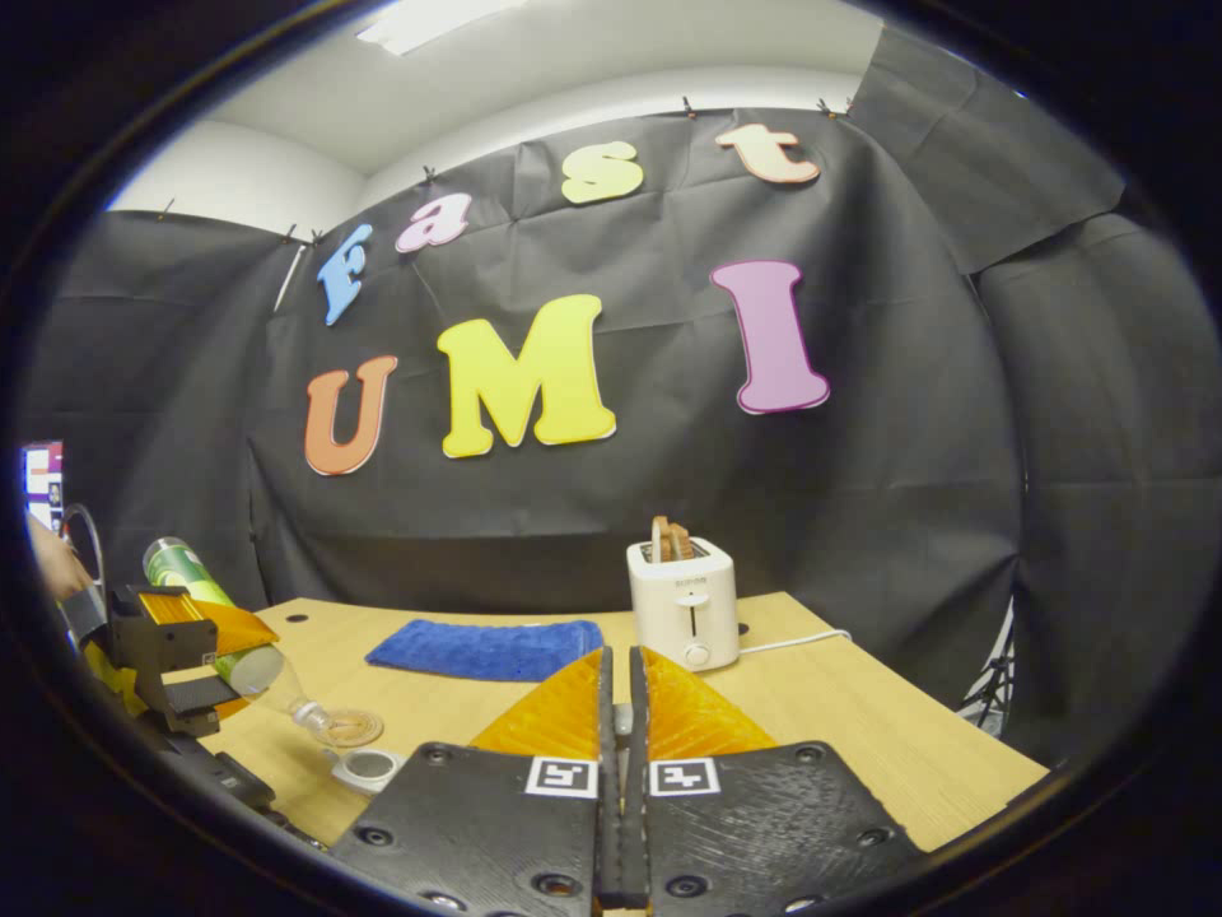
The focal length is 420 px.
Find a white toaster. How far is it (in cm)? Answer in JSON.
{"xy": [681, 590], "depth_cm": 44.0}
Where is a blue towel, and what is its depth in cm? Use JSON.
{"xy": [495, 653], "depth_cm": 55.9}
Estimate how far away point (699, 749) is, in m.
0.078
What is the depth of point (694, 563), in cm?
45.7
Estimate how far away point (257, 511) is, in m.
0.846
